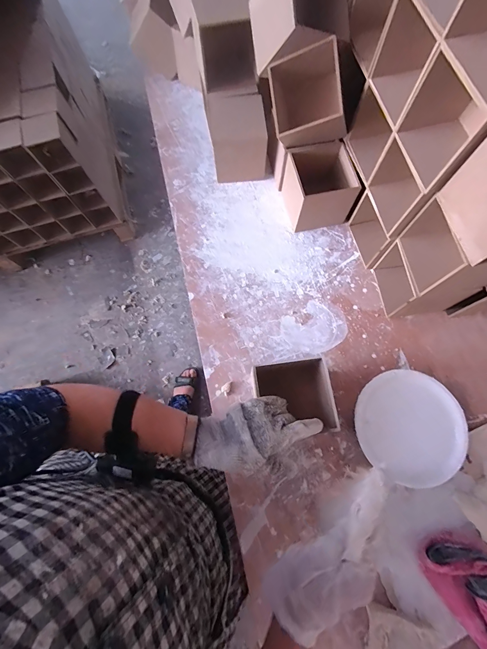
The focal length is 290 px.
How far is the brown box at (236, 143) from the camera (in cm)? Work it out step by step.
Endpoints: (232, 95), (245, 181)
Actual size ≈ 18.6 cm
Size in pixels = √((245 - 232)² + (181 - 95)²) = 87 px
Distance from the camera = focal length × actual size / size in pixels = 290 × 18.6 / 87 = 62.0 cm
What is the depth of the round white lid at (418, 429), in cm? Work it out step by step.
Endpoints: (411, 369), (411, 488)
Actual size ≈ 19.1 cm
Size in pixels = 488 - 369 = 119 px
Distance from the camera = focal length × actual size / size in pixels = 290 × 19.1 / 119 = 46.5 cm
